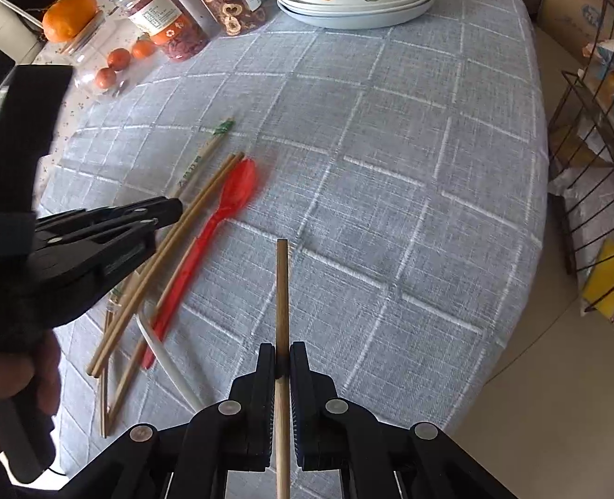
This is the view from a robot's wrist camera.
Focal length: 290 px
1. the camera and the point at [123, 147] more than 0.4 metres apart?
No
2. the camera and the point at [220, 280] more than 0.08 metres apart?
Yes
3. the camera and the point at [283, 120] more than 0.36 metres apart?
No
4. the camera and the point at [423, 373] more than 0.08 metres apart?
Yes
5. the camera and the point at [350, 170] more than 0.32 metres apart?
No
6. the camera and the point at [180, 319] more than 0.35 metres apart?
No
